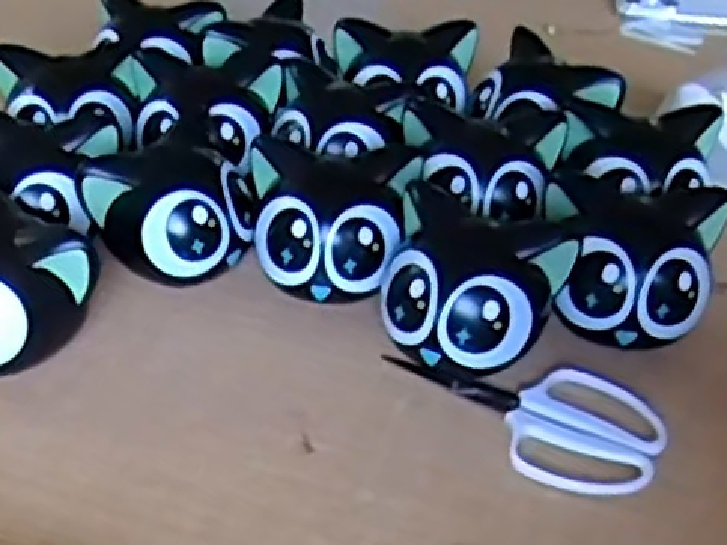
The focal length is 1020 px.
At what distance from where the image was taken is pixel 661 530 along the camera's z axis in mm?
513

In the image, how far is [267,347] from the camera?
0.61 metres

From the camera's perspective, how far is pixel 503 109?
2.358 feet

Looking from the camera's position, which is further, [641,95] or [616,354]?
[641,95]

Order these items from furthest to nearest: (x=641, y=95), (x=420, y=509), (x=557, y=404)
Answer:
(x=641, y=95) > (x=557, y=404) > (x=420, y=509)

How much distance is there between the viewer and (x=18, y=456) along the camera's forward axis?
523 millimetres

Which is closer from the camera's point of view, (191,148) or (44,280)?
(44,280)

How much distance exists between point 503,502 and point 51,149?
0.34 m

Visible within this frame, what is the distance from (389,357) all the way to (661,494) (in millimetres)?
166

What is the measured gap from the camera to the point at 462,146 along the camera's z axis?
0.65m

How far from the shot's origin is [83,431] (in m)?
0.54

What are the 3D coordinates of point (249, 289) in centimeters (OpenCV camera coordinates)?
(-7.2, 1.1, 64.0)

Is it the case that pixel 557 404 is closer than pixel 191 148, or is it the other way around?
pixel 557 404

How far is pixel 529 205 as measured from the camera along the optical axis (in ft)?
2.10

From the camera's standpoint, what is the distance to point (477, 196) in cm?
64.0

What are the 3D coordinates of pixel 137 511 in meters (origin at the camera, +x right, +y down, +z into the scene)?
(-0.112, 0.118, 0.503)

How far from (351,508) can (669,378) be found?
0.20 m

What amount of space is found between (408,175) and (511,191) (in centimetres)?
6.7

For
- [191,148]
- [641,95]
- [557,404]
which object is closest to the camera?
[557,404]

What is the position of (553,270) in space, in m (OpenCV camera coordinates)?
(0.105, -0.001, 0.573)

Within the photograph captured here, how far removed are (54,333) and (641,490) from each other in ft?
1.06

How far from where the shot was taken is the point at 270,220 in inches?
24.02

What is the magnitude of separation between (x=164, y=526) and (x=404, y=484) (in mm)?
122
